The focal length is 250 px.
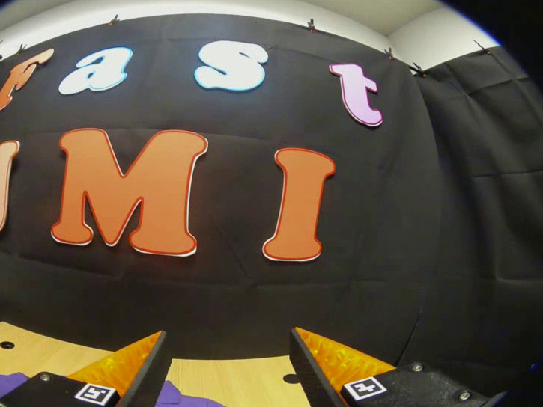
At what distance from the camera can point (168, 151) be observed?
0.47 metres

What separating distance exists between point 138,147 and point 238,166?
23.2cm

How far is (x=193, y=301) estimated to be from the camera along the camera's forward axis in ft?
1.68

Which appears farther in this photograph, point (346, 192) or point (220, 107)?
point (346, 192)

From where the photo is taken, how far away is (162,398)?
30.2 cm

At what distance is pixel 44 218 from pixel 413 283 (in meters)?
1.16

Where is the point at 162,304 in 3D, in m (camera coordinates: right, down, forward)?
(-0.259, 0.277, 0.487)

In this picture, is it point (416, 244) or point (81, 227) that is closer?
point (81, 227)

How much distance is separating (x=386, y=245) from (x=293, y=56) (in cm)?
69.6

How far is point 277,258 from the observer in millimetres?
567

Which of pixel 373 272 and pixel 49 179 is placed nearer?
pixel 49 179

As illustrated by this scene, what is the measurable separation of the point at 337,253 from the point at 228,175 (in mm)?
367

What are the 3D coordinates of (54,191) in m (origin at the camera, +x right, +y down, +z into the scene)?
(-0.501, -0.053, 0.391)

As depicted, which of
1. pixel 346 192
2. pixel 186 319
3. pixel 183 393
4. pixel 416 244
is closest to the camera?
pixel 183 393

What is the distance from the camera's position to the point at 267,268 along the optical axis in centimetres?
56.2

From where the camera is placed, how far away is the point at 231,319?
0.55m

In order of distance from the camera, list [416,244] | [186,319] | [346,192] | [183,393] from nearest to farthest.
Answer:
[183,393] → [186,319] → [346,192] → [416,244]

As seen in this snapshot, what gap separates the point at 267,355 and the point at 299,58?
102.6 cm

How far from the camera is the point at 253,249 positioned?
547 millimetres

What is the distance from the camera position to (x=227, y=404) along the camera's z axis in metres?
0.34

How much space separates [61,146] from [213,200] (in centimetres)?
41.7

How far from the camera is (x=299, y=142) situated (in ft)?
1.89

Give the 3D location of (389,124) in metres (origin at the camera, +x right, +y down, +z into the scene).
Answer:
(0.396, -0.297, 0.682)
